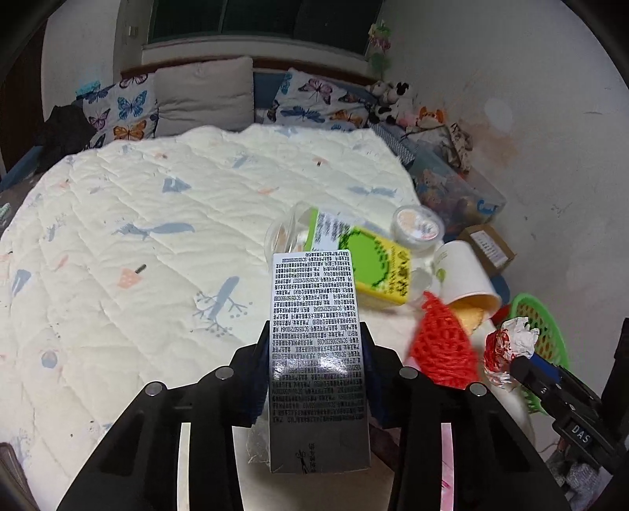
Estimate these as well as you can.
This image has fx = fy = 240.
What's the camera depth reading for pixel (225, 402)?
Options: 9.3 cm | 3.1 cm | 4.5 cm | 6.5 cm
6.5 cm
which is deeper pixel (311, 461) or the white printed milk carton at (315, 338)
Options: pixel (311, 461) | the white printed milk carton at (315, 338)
the white printed milk carton at (315, 338)
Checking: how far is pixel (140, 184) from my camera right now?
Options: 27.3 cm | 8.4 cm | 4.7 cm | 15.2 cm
27.3 cm
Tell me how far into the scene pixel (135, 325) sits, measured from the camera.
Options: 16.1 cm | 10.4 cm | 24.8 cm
16.1 cm
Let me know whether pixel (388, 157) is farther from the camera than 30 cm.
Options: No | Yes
Yes
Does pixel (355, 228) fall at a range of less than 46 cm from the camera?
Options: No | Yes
Yes
